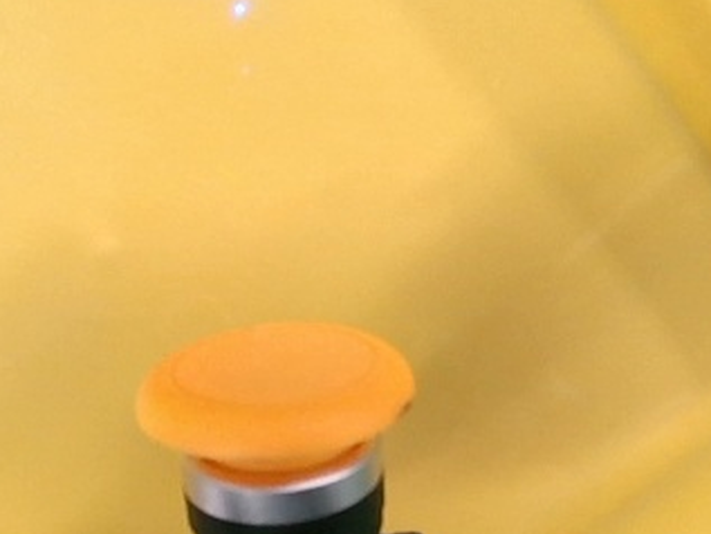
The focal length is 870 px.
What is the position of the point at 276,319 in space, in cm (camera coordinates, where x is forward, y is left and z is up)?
(19.6, 1.8, -1.2)

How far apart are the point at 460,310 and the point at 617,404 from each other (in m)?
0.048

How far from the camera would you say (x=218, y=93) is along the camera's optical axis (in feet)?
0.592

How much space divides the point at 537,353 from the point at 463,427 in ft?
0.083

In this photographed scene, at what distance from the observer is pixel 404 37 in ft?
0.594

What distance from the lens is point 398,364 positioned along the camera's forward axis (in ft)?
0.424

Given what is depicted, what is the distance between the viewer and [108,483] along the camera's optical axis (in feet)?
0.672

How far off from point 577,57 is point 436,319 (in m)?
0.064

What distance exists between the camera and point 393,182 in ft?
0.622

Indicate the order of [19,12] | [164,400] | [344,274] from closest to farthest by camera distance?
[164,400] → [19,12] → [344,274]

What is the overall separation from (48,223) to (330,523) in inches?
3.91

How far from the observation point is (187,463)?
4.86 inches

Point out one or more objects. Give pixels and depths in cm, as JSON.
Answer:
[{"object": "orange-capped button", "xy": [279, 488], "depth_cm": 11.8}]

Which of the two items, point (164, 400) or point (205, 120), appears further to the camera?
point (205, 120)

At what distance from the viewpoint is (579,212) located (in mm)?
196

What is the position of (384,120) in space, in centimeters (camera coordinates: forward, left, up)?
(18.5, -0.6, 3.0)

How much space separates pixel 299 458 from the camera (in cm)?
11.7

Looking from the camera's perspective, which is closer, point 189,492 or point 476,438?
point 189,492
